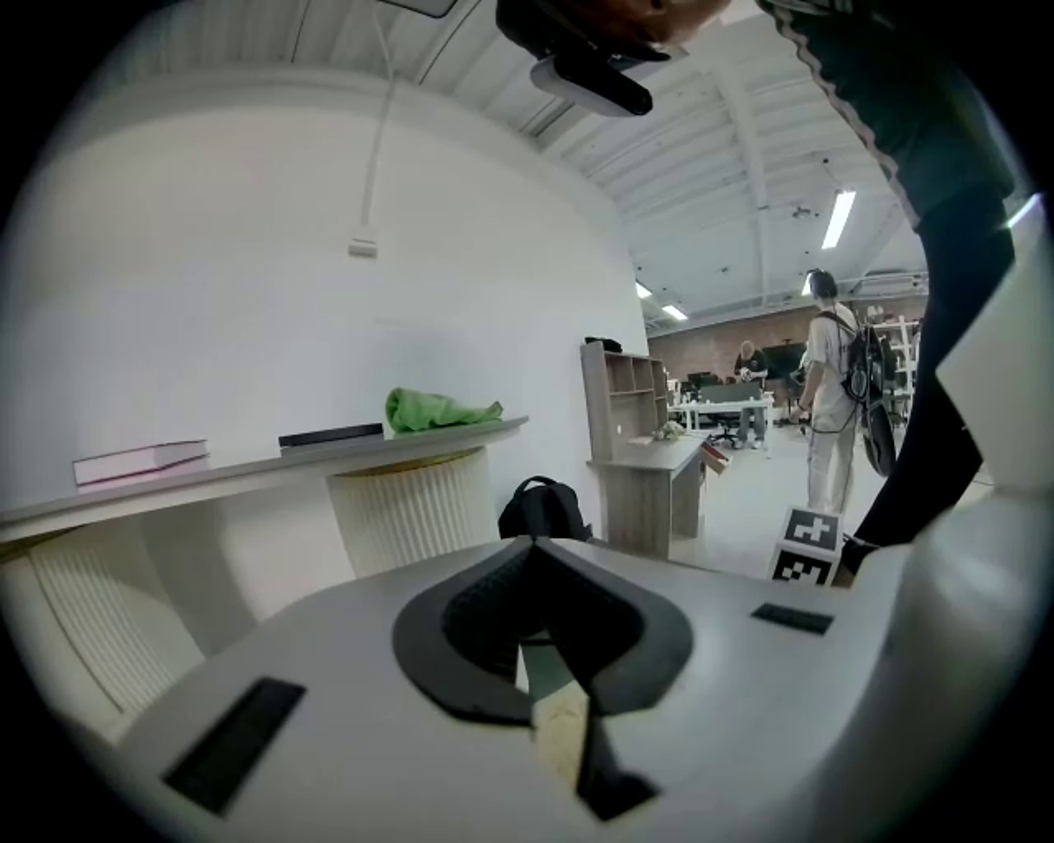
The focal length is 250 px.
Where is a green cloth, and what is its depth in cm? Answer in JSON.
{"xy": [412, 410], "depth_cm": 27.8}
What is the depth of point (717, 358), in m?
4.706
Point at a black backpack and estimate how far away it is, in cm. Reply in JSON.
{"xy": [547, 511], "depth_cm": 73.7}
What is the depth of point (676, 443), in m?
1.308
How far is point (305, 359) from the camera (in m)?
0.497
